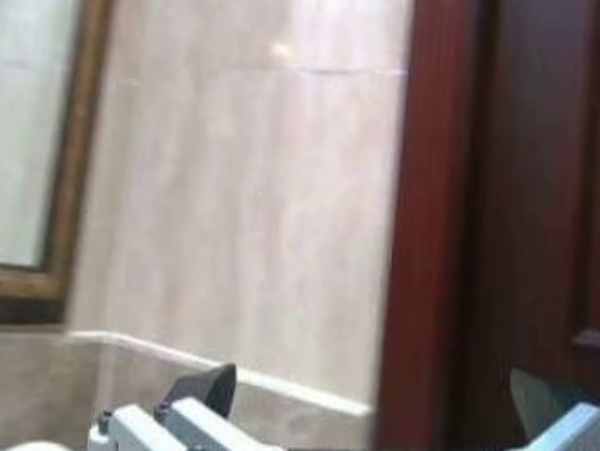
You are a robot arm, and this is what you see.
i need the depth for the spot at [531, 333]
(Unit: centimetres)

Around 68.1 cm.

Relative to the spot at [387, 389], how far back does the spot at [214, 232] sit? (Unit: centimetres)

Around 14.1 cm.

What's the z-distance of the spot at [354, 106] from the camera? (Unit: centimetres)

Around 71.3 cm.

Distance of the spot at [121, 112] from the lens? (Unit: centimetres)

Around 81.7 cm.

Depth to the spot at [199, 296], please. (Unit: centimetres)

Around 76.7 cm.

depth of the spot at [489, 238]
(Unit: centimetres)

Around 71.2 cm.

